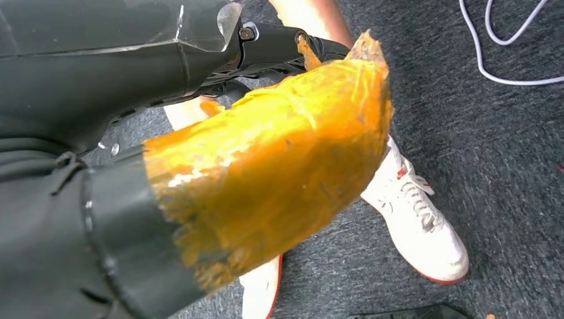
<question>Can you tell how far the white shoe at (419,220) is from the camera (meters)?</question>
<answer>That's 0.455 meters.</answer>
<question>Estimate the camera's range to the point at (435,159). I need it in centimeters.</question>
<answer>Close to 55.0 centimeters.</answer>
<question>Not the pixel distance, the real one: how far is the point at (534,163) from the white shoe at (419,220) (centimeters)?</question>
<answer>About 22.0 centimeters.</answer>
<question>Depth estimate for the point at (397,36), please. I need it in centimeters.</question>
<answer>Somewhere near 64.5 centimeters.</answer>
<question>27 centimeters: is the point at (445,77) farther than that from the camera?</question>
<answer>Yes</answer>
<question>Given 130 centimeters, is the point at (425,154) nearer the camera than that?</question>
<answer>Yes</answer>
